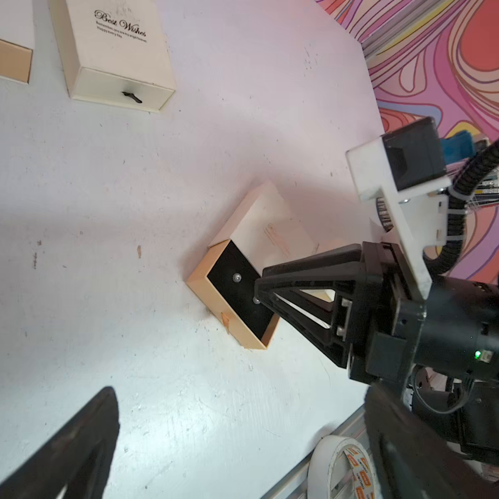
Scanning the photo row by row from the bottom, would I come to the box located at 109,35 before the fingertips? no
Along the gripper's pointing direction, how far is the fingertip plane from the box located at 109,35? around 0.192 m
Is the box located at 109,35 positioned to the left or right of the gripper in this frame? left
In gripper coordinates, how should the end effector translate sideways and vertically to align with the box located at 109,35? left by 0.096 m and up by 0.125 m
